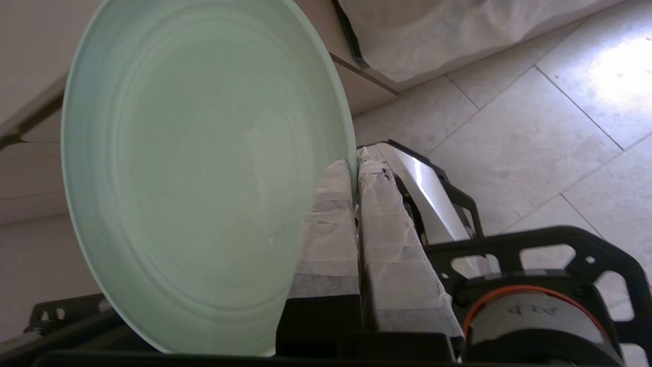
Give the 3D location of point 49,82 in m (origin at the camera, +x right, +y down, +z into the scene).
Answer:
(-0.300, -0.111, 0.350)

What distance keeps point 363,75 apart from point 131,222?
1.918 feet

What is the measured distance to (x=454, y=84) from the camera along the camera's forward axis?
1.001 m

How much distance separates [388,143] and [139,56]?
719 millimetres

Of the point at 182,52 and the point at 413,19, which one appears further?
the point at 413,19

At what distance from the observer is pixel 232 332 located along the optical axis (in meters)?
0.199

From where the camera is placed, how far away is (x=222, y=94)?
19.6cm

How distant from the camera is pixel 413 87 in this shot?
1.023m

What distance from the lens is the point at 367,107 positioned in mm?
1004

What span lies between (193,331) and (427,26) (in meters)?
0.606

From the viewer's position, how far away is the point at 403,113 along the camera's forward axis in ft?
3.480

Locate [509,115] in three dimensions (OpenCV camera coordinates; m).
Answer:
(0.532, -0.205, 0.956)

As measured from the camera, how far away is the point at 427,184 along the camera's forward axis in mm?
810

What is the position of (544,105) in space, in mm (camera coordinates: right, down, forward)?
(616, -227, 926)

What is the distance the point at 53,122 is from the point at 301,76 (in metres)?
0.439

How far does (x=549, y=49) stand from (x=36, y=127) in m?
1.154

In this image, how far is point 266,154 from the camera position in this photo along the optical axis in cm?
19.6

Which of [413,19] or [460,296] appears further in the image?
[413,19]

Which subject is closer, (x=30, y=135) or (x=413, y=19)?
(x=30, y=135)

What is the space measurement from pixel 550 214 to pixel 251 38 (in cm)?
103.9

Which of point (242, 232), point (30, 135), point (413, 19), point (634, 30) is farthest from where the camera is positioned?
point (634, 30)

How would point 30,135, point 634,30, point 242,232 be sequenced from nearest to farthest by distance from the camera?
1. point 242,232
2. point 30,135
3. point 634,30

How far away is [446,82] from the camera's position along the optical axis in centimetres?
100.7
